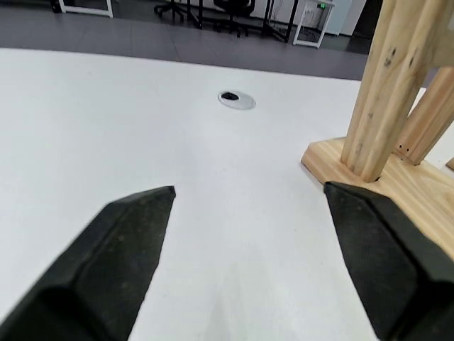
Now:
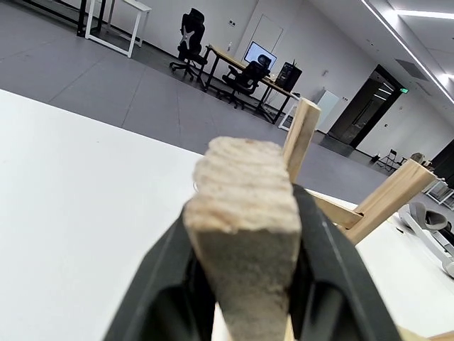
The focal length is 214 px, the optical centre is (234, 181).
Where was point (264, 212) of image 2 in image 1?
moved
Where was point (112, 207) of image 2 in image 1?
[129, 136]
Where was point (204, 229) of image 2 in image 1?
moved
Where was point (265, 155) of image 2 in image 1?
moved
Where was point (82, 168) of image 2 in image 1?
[81, 103]
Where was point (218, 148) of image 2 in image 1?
moved
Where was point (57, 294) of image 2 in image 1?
hidden
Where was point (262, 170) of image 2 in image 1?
moved
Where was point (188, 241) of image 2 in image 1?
on the gripper
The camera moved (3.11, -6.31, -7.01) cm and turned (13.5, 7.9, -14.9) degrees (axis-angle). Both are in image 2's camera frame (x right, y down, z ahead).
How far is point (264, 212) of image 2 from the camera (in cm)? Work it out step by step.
Match in image 1: it moved, so can't triangulate
Estimated depth ≈ 5.7 cm
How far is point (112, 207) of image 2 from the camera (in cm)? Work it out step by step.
Match in image 1: (129, 136)
Lens distortion: small
Without the rotation = (129, 136) rotated by (-13.5, -7.9, 14.9) degrees = (104, 155)
Shift in y = 155 - 207 = -52 px
Pixels from centre = 155 - 181 = -26 px
Depth = (focal length × move down - pixels from centre × move ahead) / shift = (214 × (-6.31) - (-26) × (-7.01)) / (-52) = (-1350.34 - 182.26) / (-52) = -1532.6 / (-52) = 29.5 cm
